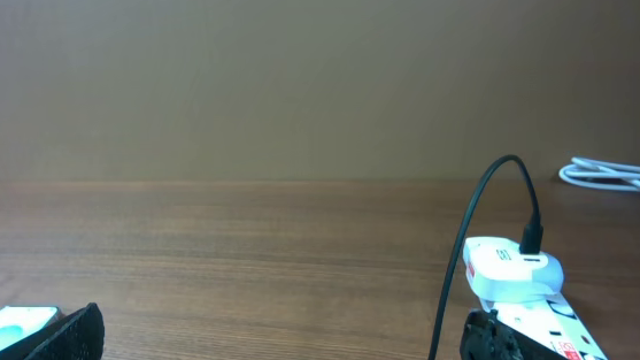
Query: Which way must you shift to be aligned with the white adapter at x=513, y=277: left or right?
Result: right
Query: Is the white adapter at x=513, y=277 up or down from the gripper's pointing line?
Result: down
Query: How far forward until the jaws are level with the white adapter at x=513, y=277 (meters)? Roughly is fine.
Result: roughly 0.17 m
